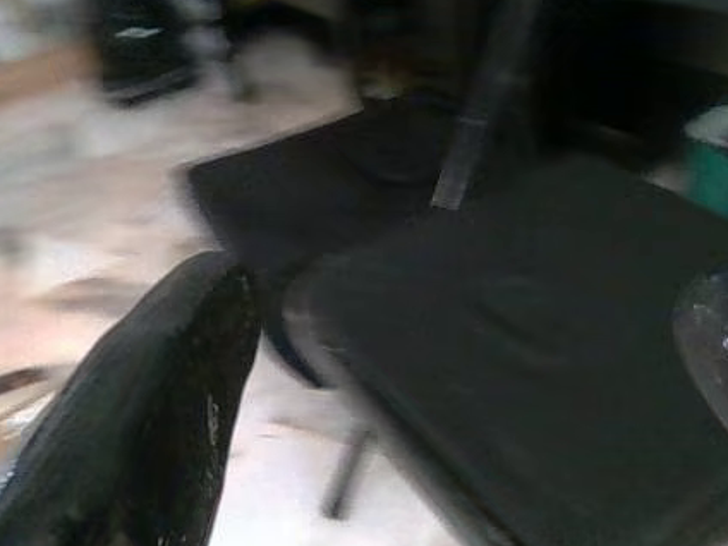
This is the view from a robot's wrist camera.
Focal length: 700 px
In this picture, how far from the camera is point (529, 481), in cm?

43.3

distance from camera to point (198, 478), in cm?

7.5

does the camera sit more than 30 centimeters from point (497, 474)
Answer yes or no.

Yes

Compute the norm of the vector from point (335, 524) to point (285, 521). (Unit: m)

0.065

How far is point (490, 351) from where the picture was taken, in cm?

52.4

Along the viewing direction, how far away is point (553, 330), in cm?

53.1

